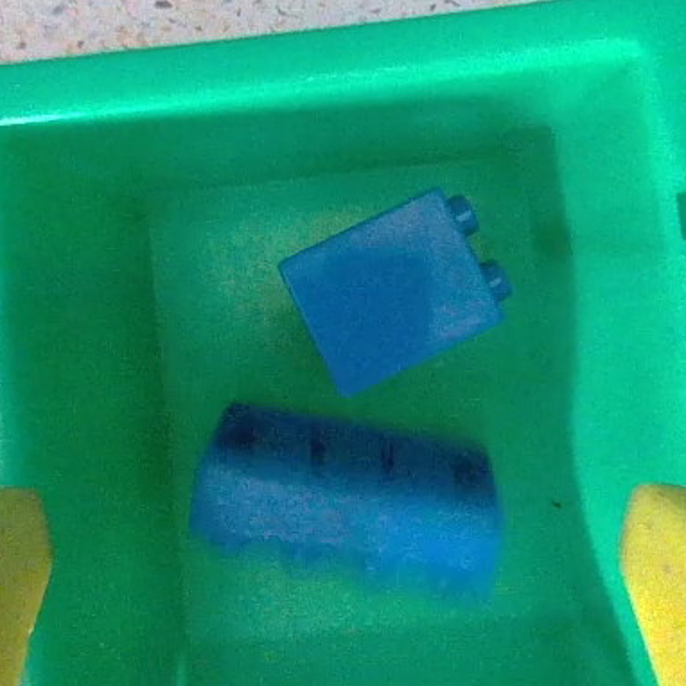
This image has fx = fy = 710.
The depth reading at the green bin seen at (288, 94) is 109 millimetres.
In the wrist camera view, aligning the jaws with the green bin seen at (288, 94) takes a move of 7 millimetres left and 47 millimetres up.
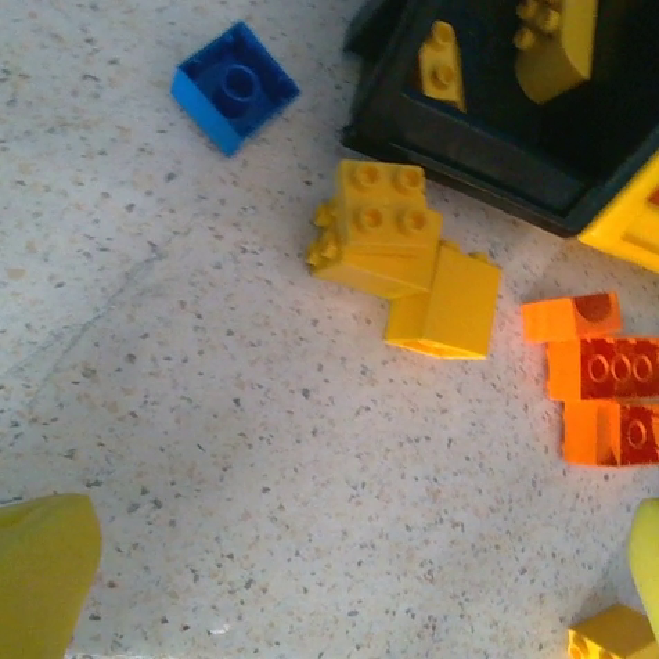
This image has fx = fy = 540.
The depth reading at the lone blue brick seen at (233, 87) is 195 millimetres.
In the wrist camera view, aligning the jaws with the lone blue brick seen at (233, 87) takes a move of 48 millimetres left and 61 millimetres up.
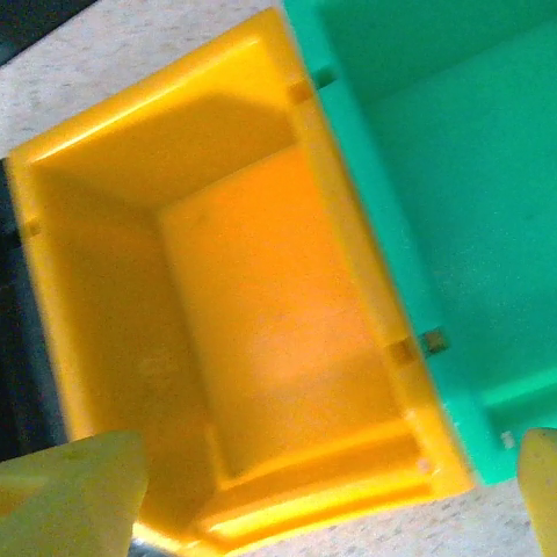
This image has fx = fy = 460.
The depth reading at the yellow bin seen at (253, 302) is 225 millimetres.
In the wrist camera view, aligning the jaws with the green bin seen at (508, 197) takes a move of 79 millimetres right and 18 millimetres up.
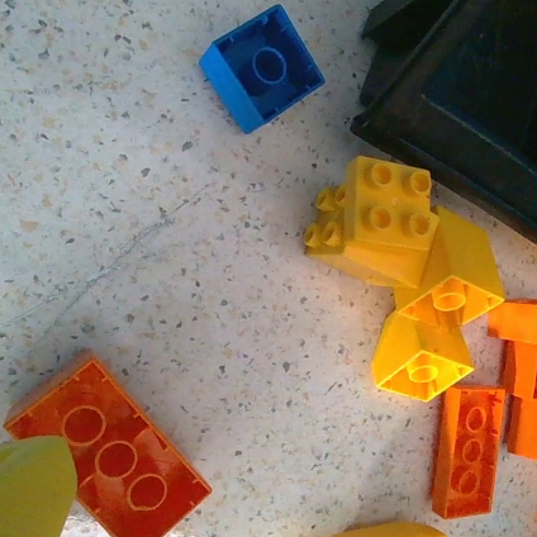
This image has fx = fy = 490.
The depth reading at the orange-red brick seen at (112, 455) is 159 millimetres.
